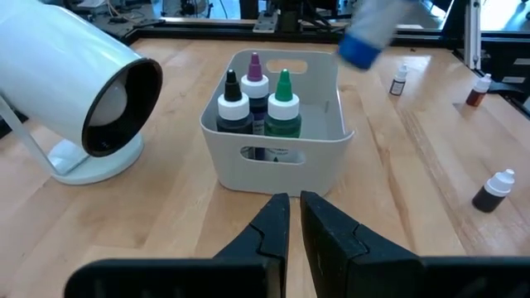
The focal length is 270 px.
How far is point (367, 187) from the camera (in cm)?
27.6
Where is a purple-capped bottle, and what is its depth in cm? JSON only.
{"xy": [254, 79], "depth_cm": 25.4}
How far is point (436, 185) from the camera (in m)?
0.278
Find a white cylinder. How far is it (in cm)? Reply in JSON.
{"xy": [65, 61], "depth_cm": 20.2}
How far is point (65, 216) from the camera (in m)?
0.248
